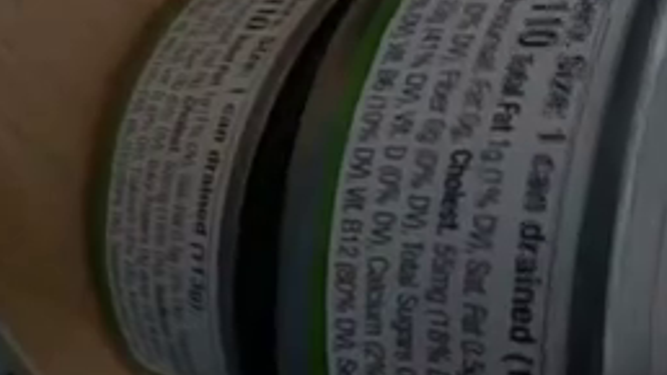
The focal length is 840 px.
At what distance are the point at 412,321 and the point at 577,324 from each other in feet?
0.052

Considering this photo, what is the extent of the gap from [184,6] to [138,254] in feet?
0.113

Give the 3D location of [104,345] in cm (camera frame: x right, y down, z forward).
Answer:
(-3.0, 2.2, 12.0)

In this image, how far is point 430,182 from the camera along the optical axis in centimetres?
7.7

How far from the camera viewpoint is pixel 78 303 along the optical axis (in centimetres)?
11.7

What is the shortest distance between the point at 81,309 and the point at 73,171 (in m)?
0.018

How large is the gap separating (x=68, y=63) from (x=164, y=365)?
3.8cm

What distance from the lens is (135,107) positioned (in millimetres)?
109

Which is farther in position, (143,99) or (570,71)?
(143,99)

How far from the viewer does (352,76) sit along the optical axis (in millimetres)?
87

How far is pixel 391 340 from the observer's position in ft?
0.257

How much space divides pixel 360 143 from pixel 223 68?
24 mm

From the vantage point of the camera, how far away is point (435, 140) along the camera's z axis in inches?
3.07

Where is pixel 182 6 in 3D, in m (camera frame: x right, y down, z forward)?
(-0.019, -0.023, 0.118)

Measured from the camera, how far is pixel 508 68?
0.076 m

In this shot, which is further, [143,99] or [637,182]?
[143,99]

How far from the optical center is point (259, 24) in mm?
100

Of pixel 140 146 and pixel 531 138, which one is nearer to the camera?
pixel 531 138

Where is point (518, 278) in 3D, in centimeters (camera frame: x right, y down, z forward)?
(1.6, 0.8, 7.1)

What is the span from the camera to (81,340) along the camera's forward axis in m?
0.118
